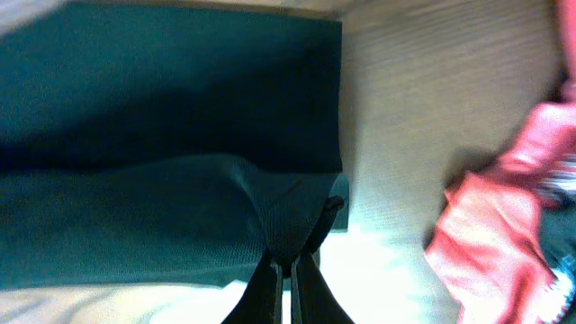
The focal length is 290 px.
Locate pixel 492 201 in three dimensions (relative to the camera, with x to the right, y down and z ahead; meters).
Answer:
(0.135, 0.026, 0.188)

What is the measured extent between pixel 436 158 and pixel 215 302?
0.756 ft

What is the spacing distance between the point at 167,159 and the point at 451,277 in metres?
0.235

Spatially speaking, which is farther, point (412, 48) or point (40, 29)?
point (40, 29)

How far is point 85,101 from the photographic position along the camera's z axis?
0.229 m

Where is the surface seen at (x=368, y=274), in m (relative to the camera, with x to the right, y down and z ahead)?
(0.070, 0.096, 0.245)

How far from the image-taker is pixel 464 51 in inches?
7.39

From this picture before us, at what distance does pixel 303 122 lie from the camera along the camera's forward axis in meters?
0.214

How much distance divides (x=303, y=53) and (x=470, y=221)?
0.164 metres

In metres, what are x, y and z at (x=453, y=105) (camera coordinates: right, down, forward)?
(0.115, -0.038, 0.198)

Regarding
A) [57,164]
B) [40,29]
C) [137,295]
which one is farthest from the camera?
[137,295]

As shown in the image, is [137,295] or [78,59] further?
[137,295]

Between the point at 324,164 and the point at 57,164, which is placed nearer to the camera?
the point at 324,164

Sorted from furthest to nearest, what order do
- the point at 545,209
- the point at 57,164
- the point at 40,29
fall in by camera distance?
1. the point at 57,164
2. the point at 40,29
3. the point at 545,209

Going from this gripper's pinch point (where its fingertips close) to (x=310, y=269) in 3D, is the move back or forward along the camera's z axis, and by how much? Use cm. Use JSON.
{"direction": "back", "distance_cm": 1.9}

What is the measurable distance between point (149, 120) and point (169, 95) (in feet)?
0.085

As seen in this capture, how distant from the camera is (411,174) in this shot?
0.707ft

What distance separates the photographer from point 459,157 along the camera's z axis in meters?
0.208

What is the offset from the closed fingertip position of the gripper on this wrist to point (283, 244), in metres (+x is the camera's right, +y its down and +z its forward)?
(0.000, -0.009, -0.004)

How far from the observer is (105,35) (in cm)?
21.2

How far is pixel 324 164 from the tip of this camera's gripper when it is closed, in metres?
0.132

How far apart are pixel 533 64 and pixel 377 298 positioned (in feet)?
0.680

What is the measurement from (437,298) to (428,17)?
8.56 inches

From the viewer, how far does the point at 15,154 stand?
0.811 feet

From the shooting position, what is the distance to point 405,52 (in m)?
0.193

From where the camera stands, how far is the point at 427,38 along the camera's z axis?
188 millimetres

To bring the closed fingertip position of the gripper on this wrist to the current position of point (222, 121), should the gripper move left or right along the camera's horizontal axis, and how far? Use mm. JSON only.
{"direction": "left", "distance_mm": 47}
